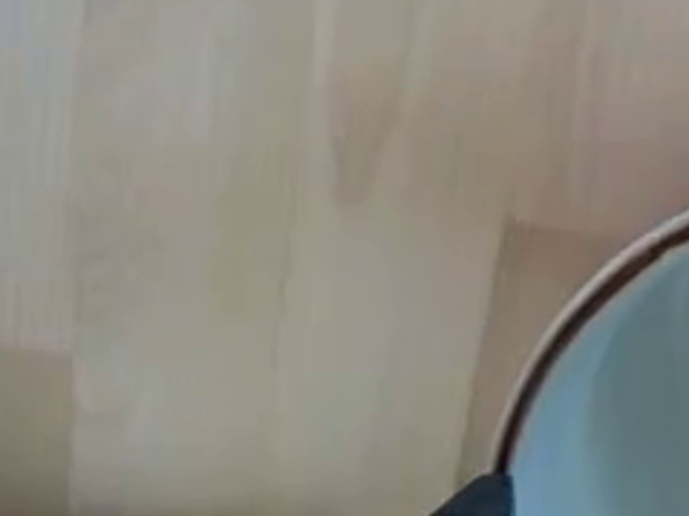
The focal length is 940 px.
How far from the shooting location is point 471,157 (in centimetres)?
21.6

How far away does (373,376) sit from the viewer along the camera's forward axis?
233 mm

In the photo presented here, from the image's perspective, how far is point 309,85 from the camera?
21.6cm

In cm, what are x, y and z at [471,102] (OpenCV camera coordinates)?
(2.9, -3.5, 21.2)

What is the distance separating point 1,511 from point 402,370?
110 mm

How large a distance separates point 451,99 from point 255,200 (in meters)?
0.05

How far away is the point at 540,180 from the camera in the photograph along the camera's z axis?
215 millimetres

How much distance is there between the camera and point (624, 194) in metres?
0.21

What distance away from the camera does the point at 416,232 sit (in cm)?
22.2

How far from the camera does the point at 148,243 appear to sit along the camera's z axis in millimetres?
231

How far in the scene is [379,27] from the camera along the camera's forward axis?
8.29 inches

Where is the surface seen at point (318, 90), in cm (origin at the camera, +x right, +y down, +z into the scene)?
(-0.4, -3.7, 21.6)

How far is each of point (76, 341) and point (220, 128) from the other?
64 millimetres

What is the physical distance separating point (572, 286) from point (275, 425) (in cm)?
8.2

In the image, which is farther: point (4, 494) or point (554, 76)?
point (4, 494)

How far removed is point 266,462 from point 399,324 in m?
0.05

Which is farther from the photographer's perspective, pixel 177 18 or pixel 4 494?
pixel 4 494

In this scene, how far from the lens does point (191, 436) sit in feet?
0.80

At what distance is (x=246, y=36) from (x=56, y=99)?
0.04m

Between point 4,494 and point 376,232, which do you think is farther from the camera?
point 4,494

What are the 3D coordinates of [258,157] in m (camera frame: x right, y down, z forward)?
(-0.018, -0.022, 0.222)
